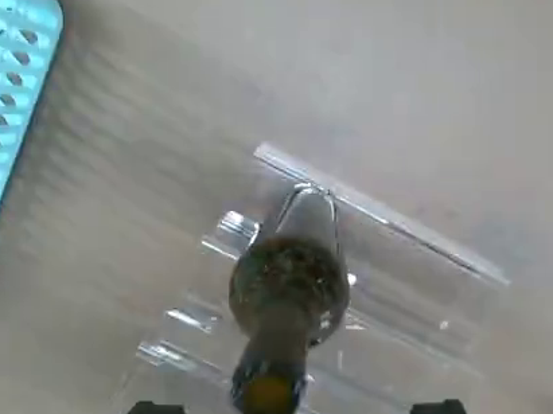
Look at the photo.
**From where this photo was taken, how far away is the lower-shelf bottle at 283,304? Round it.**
approximately 26cm

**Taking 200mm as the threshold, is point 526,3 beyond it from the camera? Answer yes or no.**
yes

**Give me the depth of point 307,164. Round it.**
approximately 53cm

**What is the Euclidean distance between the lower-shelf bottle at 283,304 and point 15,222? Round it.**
approximately 40cm

